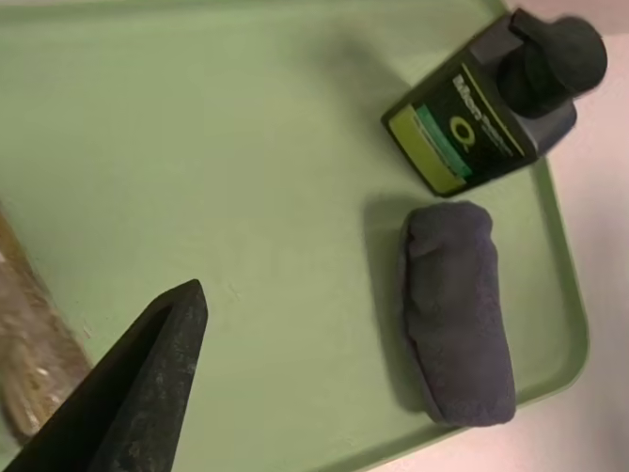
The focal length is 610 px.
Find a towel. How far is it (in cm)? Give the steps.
Pixel: (455, 310)
Endpoints: (437, 203), (467, 427)
Apparent span = √((467 − 437)² + (427 − 203)²) = 226 px
Actual span ≈ 12.3 cm
Distance = focal length × actual span ÷ apparent span = 610 × 12.3 ÷ 226 = 33.2 cm
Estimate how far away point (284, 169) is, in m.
0.337
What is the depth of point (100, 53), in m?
0.301
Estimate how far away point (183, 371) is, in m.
0.111
